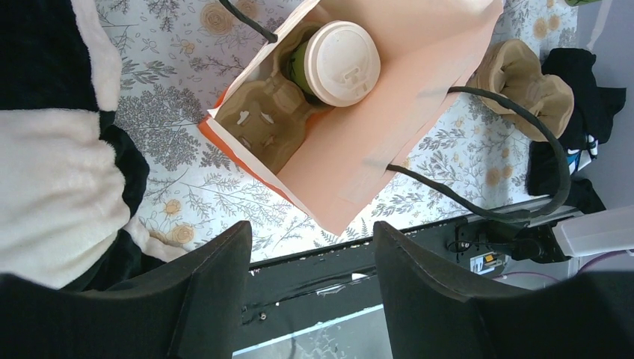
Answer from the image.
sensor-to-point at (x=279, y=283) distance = 0.493 m
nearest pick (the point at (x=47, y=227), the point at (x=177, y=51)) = the point at (x=47, y=227)
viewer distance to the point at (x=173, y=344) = 0.069 m
